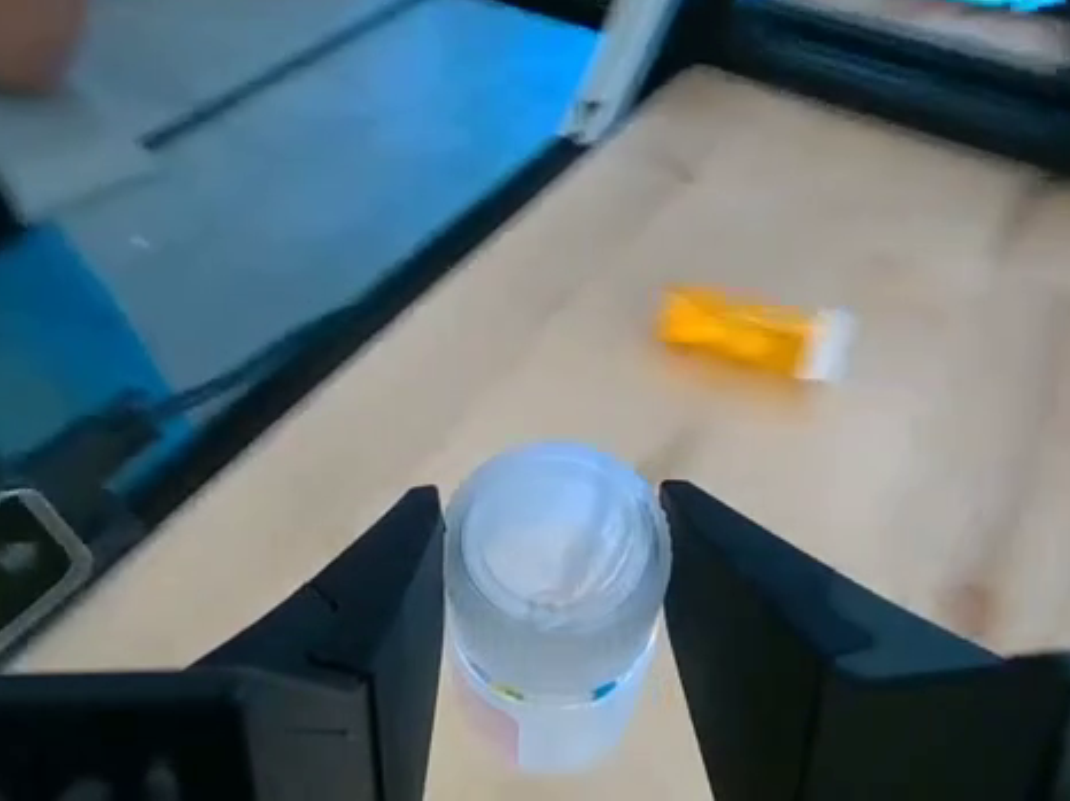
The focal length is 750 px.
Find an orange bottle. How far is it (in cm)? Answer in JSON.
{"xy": [781, 340], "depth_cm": 27.2}
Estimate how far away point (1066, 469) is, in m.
0.252
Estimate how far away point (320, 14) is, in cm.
216.6
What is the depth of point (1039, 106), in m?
0.369
